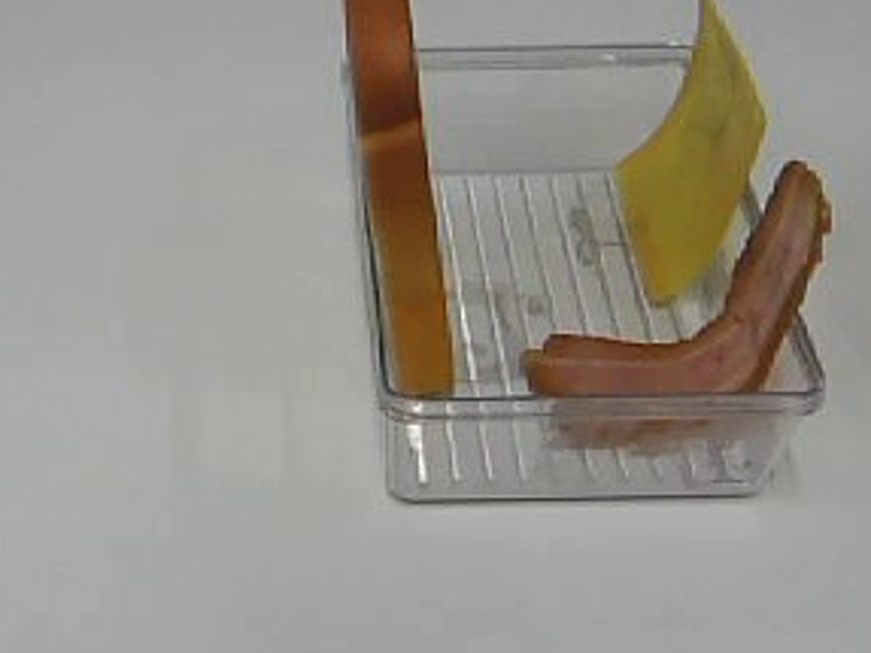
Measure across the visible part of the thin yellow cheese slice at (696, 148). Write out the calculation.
Physical size ≈ 8.4 cm
Endpoints: (640, 273), (740, 51)
Size in the image = √((740 − 640)² + (273 − 51)²) = 243 px
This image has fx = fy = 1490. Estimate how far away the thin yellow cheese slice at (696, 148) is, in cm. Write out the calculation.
Depth = focal length × physical size ÷ size in the image = 1490 × 8.4 ÷ 243 = 51.5 cm
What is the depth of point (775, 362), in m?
0.476
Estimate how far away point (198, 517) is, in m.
0.477
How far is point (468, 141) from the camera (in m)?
0.586
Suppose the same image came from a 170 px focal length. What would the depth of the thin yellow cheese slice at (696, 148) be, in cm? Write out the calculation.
Depth = focal length × physical size ÷ size in the image = 170 × 8.4 ÷ 243 = 5.9 cm
